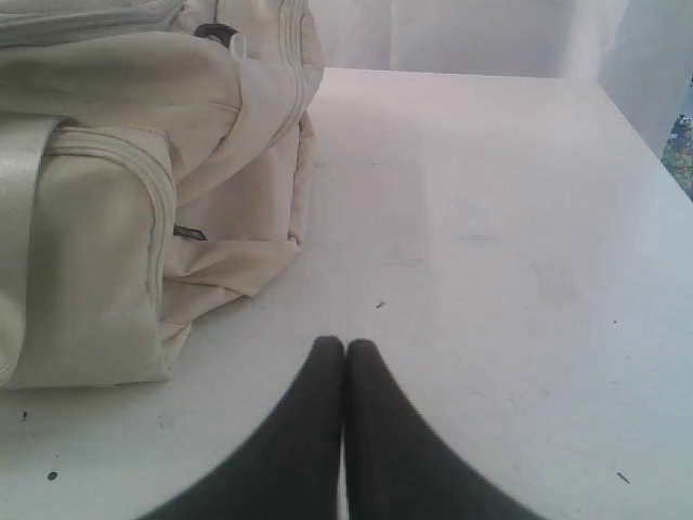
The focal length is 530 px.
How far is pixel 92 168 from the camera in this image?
0.709ft

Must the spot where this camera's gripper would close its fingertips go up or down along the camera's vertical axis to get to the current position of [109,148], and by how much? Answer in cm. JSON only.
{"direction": "up", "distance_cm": 6.9}

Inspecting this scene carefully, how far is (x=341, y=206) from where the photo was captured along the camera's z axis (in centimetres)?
44.0

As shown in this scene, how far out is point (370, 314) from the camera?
13.29 inches

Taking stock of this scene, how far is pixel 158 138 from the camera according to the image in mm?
225

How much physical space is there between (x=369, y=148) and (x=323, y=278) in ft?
0.658

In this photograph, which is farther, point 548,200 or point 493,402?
point 548,200

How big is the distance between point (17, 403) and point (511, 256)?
1.047ft

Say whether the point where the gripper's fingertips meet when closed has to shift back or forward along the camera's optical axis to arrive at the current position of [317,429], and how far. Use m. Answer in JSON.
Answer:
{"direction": "back", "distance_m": 0.040}

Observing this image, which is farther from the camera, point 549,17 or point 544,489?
point 549,17

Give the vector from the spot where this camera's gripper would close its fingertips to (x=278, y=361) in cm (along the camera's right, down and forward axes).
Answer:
(-3.7, 3.7, 18.6)

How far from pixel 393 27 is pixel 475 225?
428 mm

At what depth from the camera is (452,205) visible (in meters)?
0.441

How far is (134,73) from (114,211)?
5.9 cm

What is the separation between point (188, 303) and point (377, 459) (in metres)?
0.256

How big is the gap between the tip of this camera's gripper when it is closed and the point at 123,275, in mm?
153

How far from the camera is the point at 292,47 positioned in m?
0.341

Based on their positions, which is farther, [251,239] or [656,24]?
[656,24]

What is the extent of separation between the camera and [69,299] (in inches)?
9.15

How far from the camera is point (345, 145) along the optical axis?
1.741ft

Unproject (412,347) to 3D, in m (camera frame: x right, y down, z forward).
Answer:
(0.040, 0.063, 0.316)

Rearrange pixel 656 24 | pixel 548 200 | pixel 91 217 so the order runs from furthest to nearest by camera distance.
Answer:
pixel 656 24 > pixel 548 200 > pixel 91 217

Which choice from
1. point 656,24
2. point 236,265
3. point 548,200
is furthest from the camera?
point 656,24

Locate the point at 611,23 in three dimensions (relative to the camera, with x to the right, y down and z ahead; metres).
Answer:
(0.351, -0.286, 0.709)

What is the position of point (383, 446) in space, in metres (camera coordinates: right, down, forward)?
(0.006, 0.029, 0.076)

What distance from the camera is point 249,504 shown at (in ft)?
0.197

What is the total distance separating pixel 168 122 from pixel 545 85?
0.559 meters
